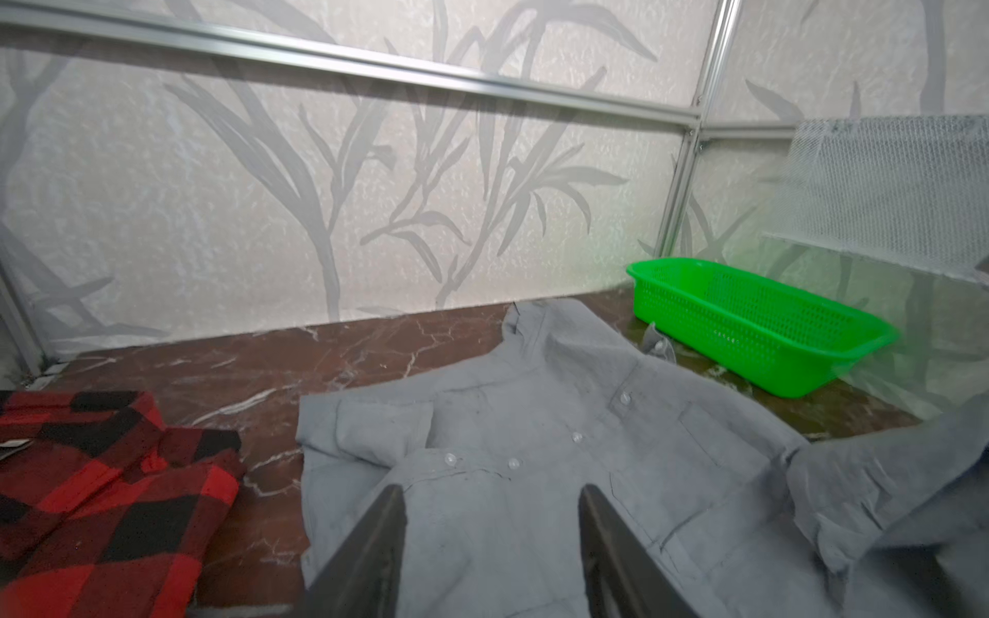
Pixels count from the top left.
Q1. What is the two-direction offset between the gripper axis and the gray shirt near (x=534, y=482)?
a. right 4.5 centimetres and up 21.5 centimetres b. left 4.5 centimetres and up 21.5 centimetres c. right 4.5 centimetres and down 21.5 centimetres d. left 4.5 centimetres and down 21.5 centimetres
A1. c

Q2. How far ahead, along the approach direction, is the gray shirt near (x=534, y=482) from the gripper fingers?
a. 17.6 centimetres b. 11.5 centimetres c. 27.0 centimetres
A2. a

